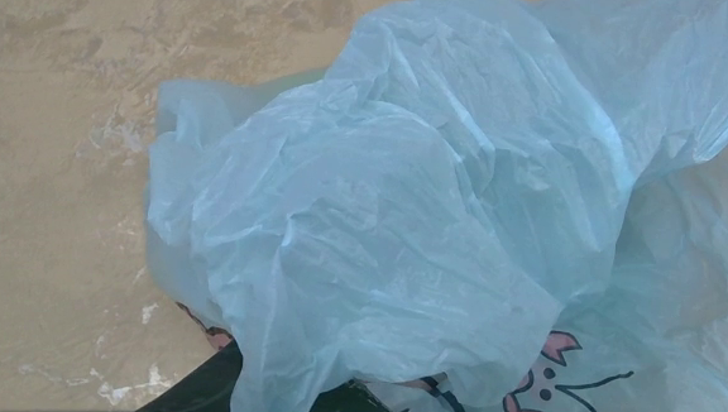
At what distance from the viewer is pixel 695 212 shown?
0.932ft

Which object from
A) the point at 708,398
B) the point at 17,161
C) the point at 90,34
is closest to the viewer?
the point at 708,398

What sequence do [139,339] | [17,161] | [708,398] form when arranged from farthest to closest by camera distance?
[17,161] > [139,339] > [708,398]

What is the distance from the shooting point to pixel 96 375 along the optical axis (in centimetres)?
29.6

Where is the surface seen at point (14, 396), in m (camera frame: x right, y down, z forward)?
(-0.200, 0.109, 0.288)

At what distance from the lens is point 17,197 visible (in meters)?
0.32

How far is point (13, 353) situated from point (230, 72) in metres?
0.22

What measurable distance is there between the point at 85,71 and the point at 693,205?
0.37 meters

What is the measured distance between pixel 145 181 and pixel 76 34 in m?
0.12

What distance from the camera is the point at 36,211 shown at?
0.32 meters

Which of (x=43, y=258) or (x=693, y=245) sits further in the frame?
(x=43, y=258)

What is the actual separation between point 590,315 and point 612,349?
0.061 ft

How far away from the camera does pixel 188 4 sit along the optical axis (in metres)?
0.38

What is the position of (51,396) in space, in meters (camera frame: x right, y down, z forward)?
(-0.179, 0.109, 0.290)

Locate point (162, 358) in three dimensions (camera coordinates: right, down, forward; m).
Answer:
(-0.117, 0.088, 0.303)

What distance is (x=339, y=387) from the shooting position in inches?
3.48

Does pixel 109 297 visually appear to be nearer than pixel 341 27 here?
Yes

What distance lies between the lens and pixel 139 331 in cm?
30.6

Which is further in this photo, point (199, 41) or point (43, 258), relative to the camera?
point (199, 41)

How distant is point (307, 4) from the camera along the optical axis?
1.268 ft

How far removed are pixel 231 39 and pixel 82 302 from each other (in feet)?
0.65

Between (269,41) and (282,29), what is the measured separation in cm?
1.2

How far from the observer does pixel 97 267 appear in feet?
1.03
